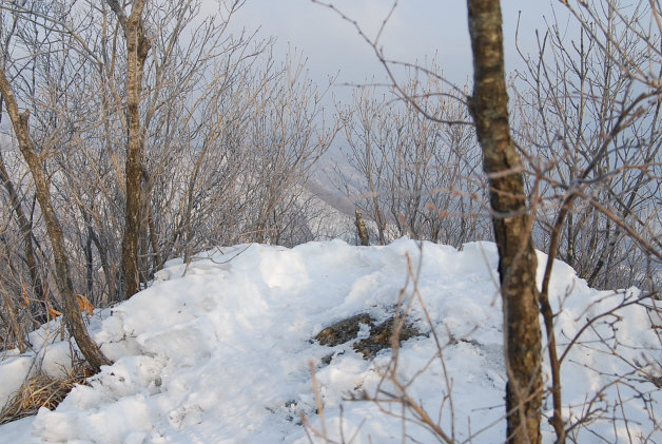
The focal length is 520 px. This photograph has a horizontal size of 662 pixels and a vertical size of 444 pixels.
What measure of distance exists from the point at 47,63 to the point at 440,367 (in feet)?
22.1

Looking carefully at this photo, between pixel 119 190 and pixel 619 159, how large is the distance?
569 centimetres

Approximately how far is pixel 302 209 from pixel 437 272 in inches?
347

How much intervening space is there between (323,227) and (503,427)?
13.2 metres

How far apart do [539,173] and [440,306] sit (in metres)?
2.33

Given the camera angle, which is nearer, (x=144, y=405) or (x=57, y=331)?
(x=144, y=405)

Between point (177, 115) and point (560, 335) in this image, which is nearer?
point (560, 335)

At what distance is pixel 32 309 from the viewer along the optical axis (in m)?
6.59

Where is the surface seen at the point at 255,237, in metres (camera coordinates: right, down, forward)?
(-1.12, 0.24, 7.65)

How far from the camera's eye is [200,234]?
6.00m

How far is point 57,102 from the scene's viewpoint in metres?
5.75

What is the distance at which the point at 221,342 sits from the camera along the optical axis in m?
3.54

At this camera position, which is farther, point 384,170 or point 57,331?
point 384,170

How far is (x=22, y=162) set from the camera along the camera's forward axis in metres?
8.03

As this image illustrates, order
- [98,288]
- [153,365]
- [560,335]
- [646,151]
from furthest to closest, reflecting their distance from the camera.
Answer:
[98,288] > [646,151] > [153,365] > [560,335]

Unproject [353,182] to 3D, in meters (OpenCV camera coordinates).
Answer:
(0.41, -0.71, 9.41)

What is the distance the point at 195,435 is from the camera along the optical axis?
2.77 metres

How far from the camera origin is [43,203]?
3.39m

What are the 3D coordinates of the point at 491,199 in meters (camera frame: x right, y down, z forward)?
(0.42, -0.06, 1.35)

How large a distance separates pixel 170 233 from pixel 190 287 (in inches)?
59.6

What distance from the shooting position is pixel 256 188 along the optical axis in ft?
25.6

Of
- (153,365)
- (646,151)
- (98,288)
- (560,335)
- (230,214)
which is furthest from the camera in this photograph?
(98,288)

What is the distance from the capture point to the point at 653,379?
4.91ft
